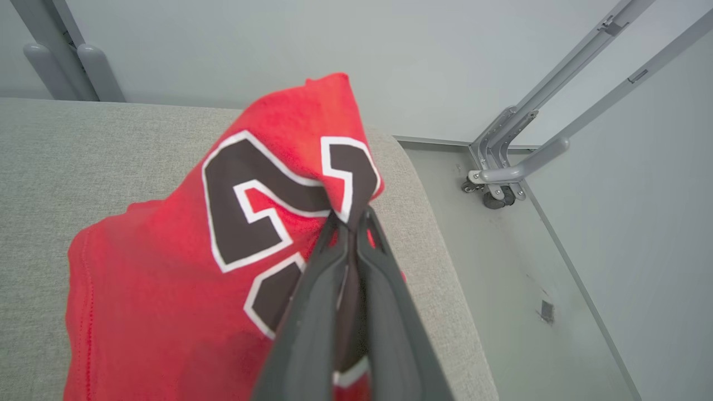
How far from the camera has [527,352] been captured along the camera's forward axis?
22.54 inches

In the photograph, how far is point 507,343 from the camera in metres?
0.57

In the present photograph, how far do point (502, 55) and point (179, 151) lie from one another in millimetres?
678

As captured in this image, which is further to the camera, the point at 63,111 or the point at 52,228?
the point at 63,111

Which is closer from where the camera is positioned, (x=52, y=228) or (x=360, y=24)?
(x=52, y=228)

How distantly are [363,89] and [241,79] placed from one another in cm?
26.7

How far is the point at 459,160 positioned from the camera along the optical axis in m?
0.80

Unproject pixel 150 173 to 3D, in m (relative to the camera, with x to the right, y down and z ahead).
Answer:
(-0.177, -0.020, 0.234)

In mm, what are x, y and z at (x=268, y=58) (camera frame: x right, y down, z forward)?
(-169, -271, 536)

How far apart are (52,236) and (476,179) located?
0.76 metres

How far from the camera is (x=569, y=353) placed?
605 millimetres

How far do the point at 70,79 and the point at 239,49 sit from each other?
316mm

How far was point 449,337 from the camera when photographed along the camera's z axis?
0.789ft

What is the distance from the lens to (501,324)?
0.59m

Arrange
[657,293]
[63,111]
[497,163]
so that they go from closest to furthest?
[63,111] < [657,293] < [497,163]

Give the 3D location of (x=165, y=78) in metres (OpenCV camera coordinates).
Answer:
(-0.373, -0.231, 0.529)

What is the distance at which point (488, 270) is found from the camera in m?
0.65

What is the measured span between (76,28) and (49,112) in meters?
0.30

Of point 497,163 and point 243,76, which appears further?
point 497,163

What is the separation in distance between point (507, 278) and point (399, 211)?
508mm

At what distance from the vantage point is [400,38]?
55.0cm

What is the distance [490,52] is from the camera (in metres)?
0.61

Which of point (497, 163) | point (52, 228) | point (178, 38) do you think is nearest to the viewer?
point (52, 228)
